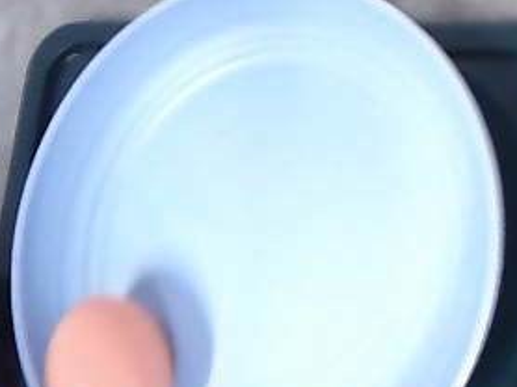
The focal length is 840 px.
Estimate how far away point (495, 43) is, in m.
0.286
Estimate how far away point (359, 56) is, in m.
0.295
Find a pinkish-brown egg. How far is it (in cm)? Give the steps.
Pixel: (106, 373)
Opposite edges: (45, 377), (172, 377)
Apparent size = 172 - 45 = 127 px
Physical size ~ 4.4 cm
Distance from the camera = focal length * physical size / apparent size = 840 * 4.4 / 127 = 29.1 cm
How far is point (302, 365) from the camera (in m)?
0.302
